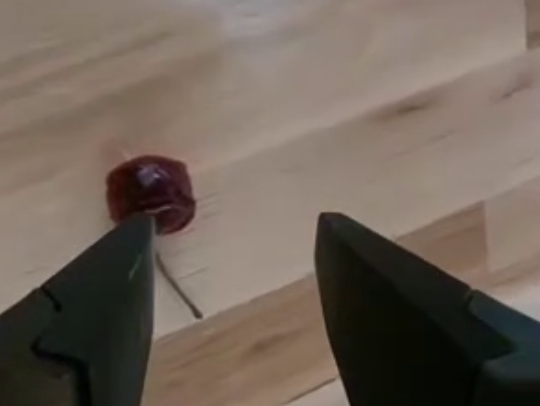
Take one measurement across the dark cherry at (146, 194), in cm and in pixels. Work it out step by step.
Physical size: about 2.0 cm
Edge pixels: (107, 194), (192, 194)
Size in the image = 192 - 107 = 85 px
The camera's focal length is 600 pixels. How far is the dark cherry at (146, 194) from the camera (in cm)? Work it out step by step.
Distance from the camera = focal length * physical size / size in the image = 600 * 2.0 / 85 = 14.1 cm
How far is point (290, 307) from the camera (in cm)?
17.8
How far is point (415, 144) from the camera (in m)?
0.17
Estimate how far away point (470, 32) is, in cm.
16.8
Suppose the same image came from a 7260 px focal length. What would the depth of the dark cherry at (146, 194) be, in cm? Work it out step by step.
Distance from the camera = focal length * physical size / size in the image = 7260 * 2.0 / 85 = 170.8 cm
